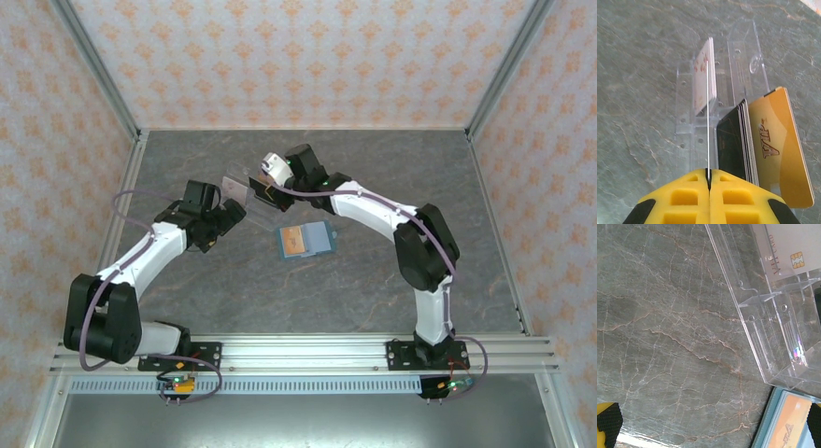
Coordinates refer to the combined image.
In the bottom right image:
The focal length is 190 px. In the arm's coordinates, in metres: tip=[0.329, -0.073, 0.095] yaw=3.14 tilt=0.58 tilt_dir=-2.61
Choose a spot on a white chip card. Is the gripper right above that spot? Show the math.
White chip card: pixel (802, 248)
Spot straight below the gripper: (667, 367)
Offset right in the picture ≈ 0.094 m
Offset up in the picture ≈ 0.094 m
Picture right, in the arm's axes = (cos(yaw), sin(yaw)) = (cos(3.14), sin(3.14)) = (-1.000, 0.002)
Picture up, in the arm's axes = (-sin(yaw), cos(yaw)) = (-0.002, -1.000)
Move = offset right × picture right + offset up × picture up = 0.094 × (-1.000, 0.002) + 0.094 × (-0.002, -1.000) = (-0.094, -0.094) m
Target = tip + move = (0.329, -0.073) + (-0.094, -0.094) = (0.235, -0.167) m
Length of the move = √((-0.094)² + (-0.094)²) = 0.133 m
Lined up (within 0.02 m)? 0.133 ≥ 0.02, so no
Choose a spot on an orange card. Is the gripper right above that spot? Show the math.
Orange card: pixel (792, 426)
Spot straight below the gripper: (667, 367)
Offset right in the picture ≈ 0.149 m
Offset up in the picture ≈ -0.099 m
Picture right, in the arm's axes = (cos(yaw), sin(yaw)) = (cos(3.14), sin(3.14)) = (-1.000, 0.002)
Picture up, in the arm's axes = (-sin(yaw), cos(yaw)) = (-0.002, -1.000)
Move = offset right × picture right + offset up × picture up = 0.149 × (-1.000, 0.002) + (-0.099) × (-0.002, -1.000) = (-0.149, 0.099) m
Target = tip + move = (0.329, -0.073) + (-0.149, 0.099) = (0.180, 0.026) m
Length of the move = √((-0.149)² + 0.099²) = 0.179 m
Lined up (within 0.02 m)? 0.179 ≥ 0.02, so no
